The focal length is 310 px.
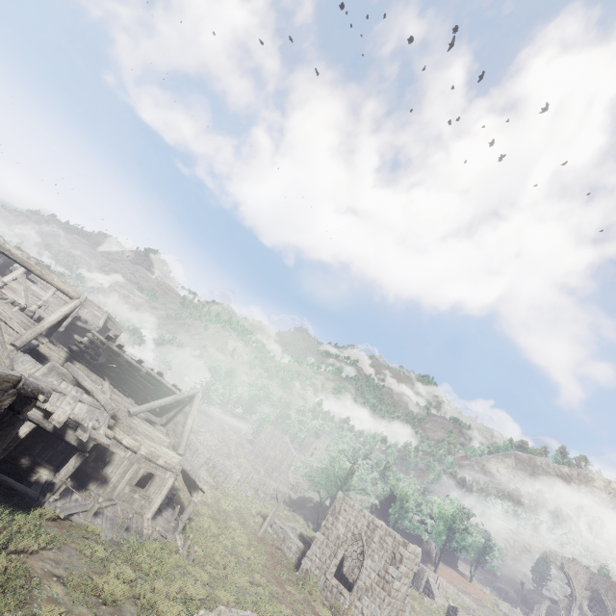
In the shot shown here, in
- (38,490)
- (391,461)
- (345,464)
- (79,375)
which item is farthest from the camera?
(391,461)

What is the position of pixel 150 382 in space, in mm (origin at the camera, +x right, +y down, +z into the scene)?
(-10969, 5199, 21469)

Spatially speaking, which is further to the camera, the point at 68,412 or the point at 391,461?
the point at 391,461

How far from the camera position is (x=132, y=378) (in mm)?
21219

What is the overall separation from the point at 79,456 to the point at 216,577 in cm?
851

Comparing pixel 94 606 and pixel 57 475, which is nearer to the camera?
pixel 94 606

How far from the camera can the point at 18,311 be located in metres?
14.8

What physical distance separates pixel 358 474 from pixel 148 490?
26.6 m

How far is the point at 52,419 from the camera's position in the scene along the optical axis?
1130 centimetres

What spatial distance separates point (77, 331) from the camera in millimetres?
29266

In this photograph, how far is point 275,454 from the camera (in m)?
53.0

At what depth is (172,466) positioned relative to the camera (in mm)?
16391

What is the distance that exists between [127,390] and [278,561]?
634 inches

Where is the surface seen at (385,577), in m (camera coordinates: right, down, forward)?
(4.58, 15.94, 18.19)

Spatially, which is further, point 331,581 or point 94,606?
point 331,581

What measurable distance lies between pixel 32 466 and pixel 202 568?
9065 mm

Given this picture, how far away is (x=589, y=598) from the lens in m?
39.4

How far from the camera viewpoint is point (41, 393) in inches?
357

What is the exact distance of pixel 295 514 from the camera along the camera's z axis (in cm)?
3750

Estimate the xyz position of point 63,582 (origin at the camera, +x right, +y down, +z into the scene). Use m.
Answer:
(-6.49, 7.28, 8.16)

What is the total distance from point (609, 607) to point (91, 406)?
60.9 metres

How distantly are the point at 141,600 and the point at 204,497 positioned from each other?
58.2ft

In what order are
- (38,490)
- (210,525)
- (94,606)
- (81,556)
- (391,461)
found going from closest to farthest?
1. (94,606)
2. (81,556)
3. (38,490)
4. (210,525)
5. (391,461)
